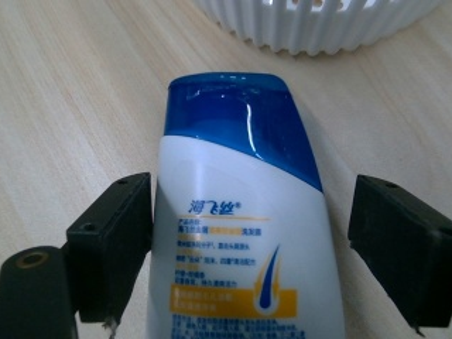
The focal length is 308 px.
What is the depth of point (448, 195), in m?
0.12
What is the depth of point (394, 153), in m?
0.12
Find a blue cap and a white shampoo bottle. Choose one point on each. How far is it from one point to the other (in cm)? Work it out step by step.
Blue cap: at (240, 120), depth ≈ 9.1 cm
White shampoo bottle: at (248, 233), depth ≈ 8.5 cm
Gap across the image ≈ 3.2 cm
Depth gap = 9.1 − 8.5 = 0.6 cm
Straight-line distance = √(gap across the image² + depth gap²) = √(3.2² + 0.6²) = 3.3 cm
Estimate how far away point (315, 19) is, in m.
0.10
